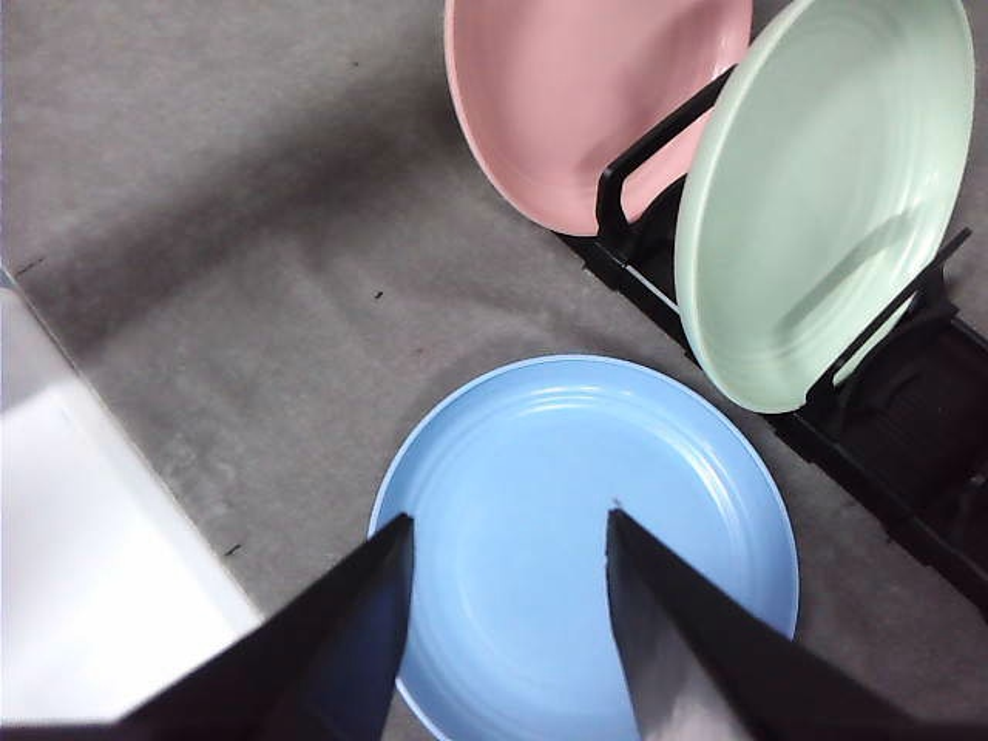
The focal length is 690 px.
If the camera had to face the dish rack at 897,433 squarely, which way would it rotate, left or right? right
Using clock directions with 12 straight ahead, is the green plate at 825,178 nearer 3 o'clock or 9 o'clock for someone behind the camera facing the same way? 3 o'clock
